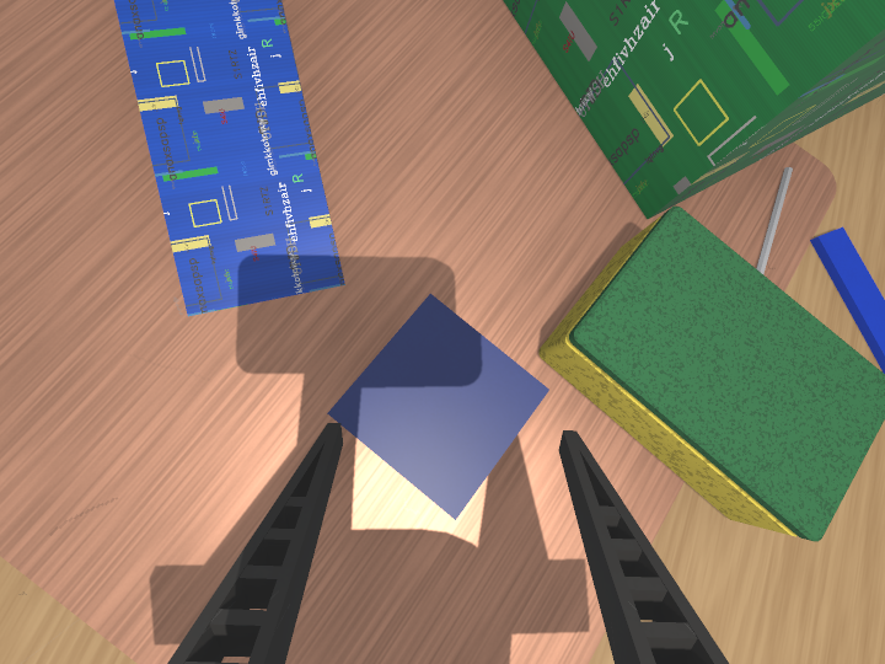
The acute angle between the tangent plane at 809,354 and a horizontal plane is 0°.
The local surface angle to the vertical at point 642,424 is 0°.
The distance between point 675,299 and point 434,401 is 3 inches.
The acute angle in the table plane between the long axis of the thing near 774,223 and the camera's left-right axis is 66°.
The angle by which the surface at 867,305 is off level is 0°.
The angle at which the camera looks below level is 76°.
